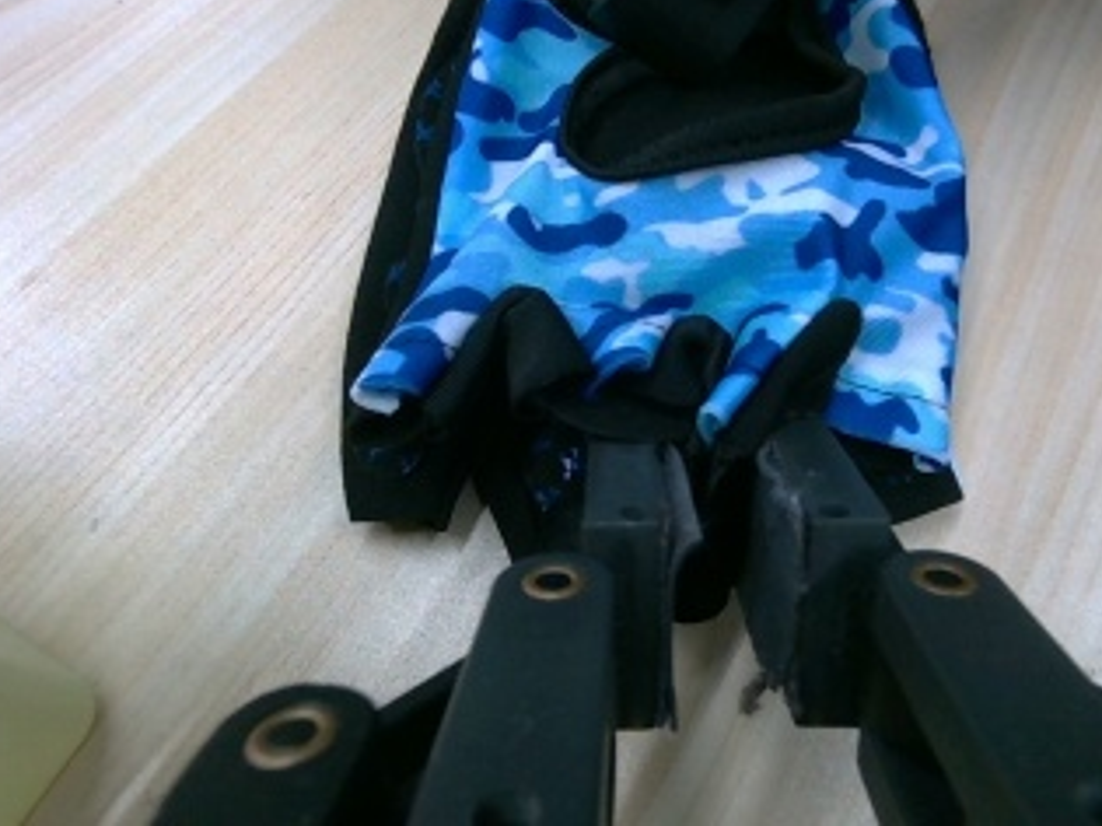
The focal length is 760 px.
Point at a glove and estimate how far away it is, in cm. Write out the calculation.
Pixel: (617, 253)
Endpoints: (365, 269), (956, 269)
Size in pixels = 956 - 365 = 591 px
True size ~ 8.0 cm
Depth = focal length * true size / size in pixels = 760 * 8.0 / 591 = 10.3 cm
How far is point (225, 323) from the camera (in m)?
0.133
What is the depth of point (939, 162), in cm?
10.1
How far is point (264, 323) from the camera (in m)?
0.132
